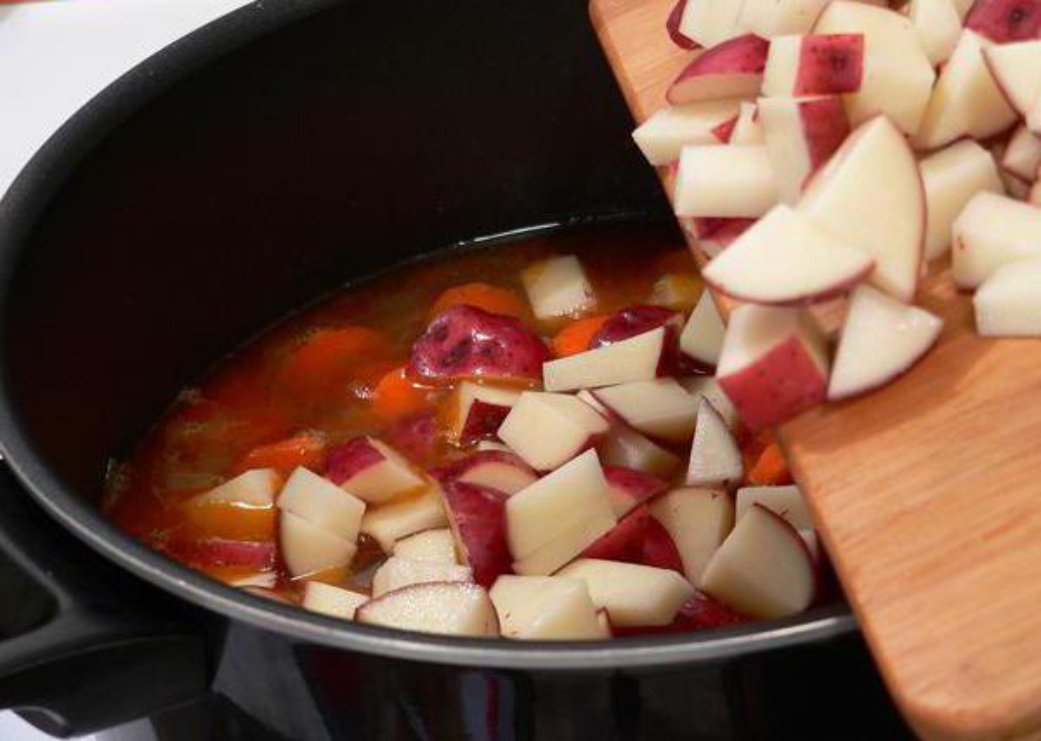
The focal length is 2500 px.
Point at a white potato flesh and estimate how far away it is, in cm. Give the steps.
Pixel: (434, 609)
Edge pixels: (358, 608), (495, 613)
Span in pixels = sqrt((495 - 358)^2 + (613 - 608)^2) = 137 px
Physical span ≈ 2.9 cm
Depth = focal length * physical span / span in pixels = 2500 * 2.9 / 137 = 52.9 cm
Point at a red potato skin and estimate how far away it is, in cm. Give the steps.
Pixel: (477, 347)
Edge pixels: (413, 347), (549, 349)
Span in pixels = sqrt((549 - 413)^2 + (349 - 347)^2) = 136 px
Physical span ≈ 3.5 cm
Depth = focal length * physical span / span in pixels = 2500 * 3.5 / 136 = 64.3 cm
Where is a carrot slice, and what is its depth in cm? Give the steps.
Pixel: (332, 360)
Edge pixels: (281, 380), (384, 339)
Span in pixels = sqrt((384 - 281)^2 + (380 - 339)^2) = 111 px
Physical span ≈ 2.9 cm
Depth = focal length * physical span / span in pixels = 2500 * 2.9 / 111 = 65.3 cm
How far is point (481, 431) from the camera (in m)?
0.623
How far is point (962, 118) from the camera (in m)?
0.522
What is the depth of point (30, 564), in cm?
48.8
